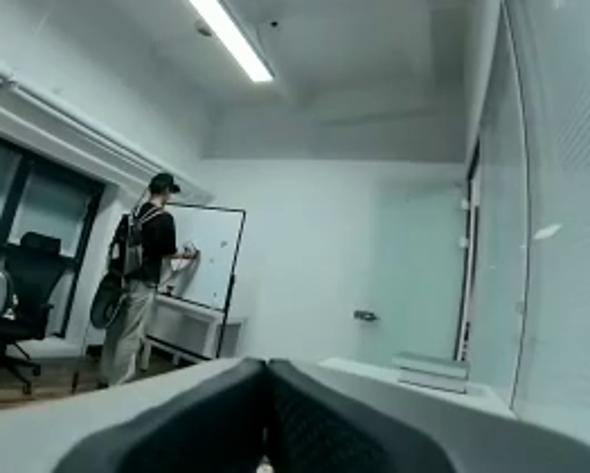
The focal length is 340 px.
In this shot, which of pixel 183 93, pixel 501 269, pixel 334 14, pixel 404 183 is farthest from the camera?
pixel 183 93

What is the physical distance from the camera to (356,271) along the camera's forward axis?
10.662 feet

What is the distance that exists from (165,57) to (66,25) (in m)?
1.28

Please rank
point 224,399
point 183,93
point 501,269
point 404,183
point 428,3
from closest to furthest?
point 224,399, point 501,269, point 428,3, point 404,183, point 183,93

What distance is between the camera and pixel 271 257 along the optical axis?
3605 mm

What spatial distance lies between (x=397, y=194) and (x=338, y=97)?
1.42 m

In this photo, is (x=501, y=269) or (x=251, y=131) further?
(x=251, y=131)

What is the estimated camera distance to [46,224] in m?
2.88

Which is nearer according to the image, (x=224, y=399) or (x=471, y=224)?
(x=224, y=399)

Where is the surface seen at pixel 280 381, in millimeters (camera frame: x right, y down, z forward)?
(-4, 46, 105)

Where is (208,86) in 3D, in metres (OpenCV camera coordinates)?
(-1.098, -1.900, 3.948)

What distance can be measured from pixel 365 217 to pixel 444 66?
1769 millimetres

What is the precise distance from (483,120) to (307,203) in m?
1.96

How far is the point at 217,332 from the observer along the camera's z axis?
2983 millimetres

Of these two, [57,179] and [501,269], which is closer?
[501,269]

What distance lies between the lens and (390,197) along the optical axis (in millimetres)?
3293

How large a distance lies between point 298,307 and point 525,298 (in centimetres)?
256.7

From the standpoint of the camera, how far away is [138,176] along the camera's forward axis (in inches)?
132.98

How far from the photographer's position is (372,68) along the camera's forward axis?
332.2 centimetres

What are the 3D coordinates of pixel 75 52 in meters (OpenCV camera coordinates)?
(-1.986, -1.627, 2.421)

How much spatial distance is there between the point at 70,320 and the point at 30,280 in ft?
3.57

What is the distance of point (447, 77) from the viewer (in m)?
3.24

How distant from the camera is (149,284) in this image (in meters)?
2.51
